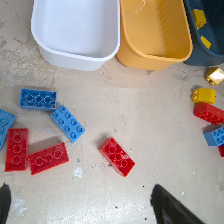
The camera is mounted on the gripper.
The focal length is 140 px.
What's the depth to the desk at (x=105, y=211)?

26.7 centimetres.

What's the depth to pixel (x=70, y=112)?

27.8 centimetres.

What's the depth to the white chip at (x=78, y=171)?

26.1 centimetres.

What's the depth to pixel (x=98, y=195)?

26.7 centimetres.

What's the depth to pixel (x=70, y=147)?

26.4 centimetres.

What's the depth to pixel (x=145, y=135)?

33.5 centimetres.

